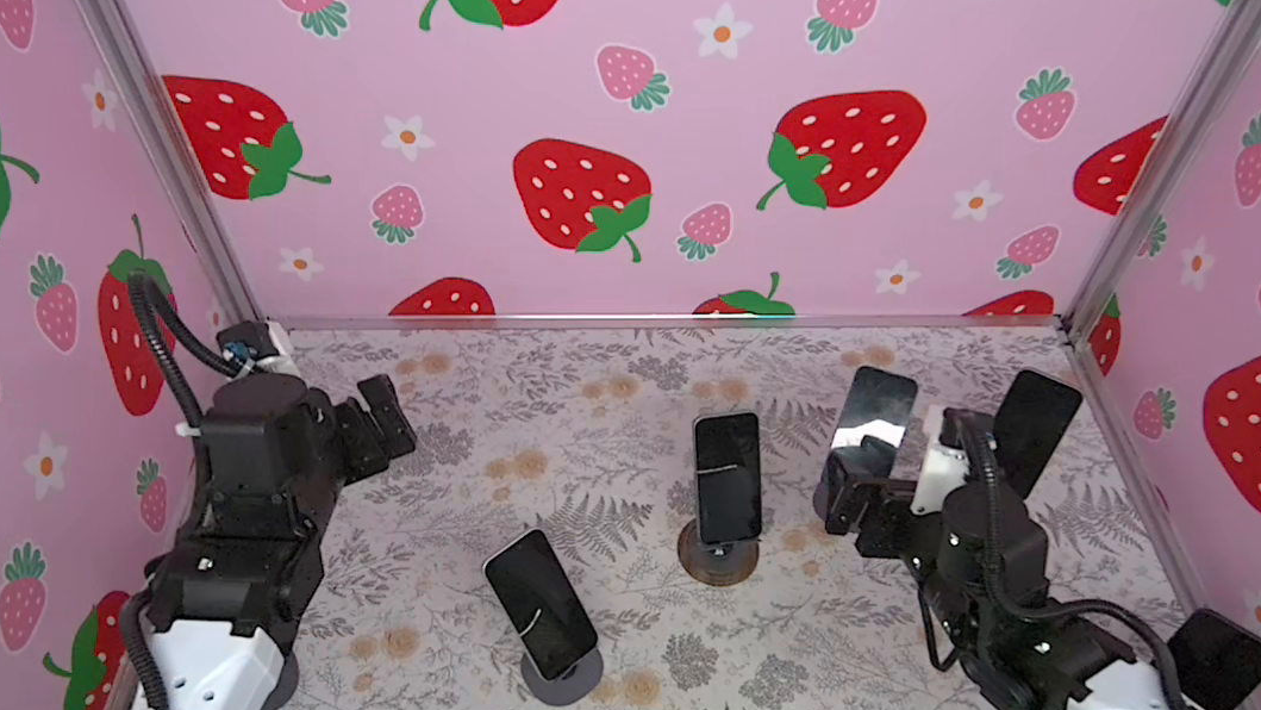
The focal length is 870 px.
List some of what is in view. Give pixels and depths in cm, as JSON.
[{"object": "black phone centre wood stand", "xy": [728, 449], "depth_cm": 90.9}, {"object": "grey stand", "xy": [563, 689], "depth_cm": 89.9}]
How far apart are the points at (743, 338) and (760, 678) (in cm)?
49.0
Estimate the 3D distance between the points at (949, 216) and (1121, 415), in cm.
36.6
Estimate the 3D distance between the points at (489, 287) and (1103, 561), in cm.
85.2
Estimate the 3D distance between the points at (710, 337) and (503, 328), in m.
0.296
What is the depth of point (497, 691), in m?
0.906
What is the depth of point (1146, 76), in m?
0.997
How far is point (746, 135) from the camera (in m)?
1.057
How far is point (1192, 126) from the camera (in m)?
1.003
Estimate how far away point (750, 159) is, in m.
1.080
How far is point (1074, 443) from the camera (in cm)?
110.2
